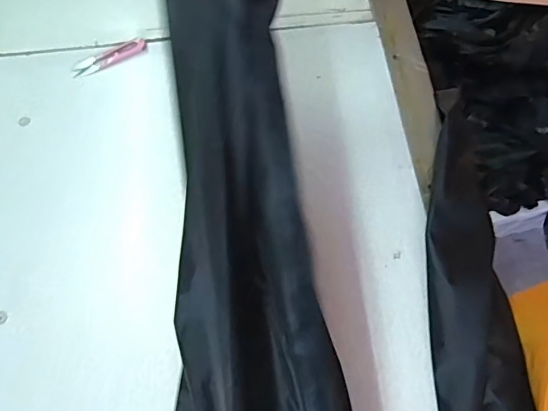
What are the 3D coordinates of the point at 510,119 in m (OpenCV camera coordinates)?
(0.538, -0.196, 1.021)

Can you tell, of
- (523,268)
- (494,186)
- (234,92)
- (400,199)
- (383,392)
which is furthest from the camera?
(523,268)

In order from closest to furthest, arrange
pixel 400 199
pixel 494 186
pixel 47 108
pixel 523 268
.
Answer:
pixel 400 199, pixel 47 108, pixel 494 186, pixel 523 268

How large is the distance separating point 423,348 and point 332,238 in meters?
0.14

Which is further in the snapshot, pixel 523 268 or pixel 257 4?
pixel 523 268

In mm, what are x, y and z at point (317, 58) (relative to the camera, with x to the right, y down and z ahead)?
(56, -190, 578)

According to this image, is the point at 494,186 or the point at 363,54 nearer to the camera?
the point at 363,54

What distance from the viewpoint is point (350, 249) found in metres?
0.48

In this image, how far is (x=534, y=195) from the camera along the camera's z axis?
94.8 cm

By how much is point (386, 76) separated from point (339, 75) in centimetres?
5.9

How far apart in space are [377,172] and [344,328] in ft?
0.60

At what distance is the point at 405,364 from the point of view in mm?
430

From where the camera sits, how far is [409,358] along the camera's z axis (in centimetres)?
43.3

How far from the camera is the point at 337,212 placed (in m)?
0.49

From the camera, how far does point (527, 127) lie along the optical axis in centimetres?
101.4

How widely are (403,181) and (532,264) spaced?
3.330 ft

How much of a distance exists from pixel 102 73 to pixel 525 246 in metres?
1.25

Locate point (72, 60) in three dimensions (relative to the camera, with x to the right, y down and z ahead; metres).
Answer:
(-0.267, -0.192, 0.584)

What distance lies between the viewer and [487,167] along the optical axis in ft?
3.36

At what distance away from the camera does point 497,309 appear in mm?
469

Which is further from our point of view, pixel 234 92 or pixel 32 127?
pixel 32 127

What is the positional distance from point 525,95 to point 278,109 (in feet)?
2.96

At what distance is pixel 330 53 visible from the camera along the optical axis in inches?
23.01
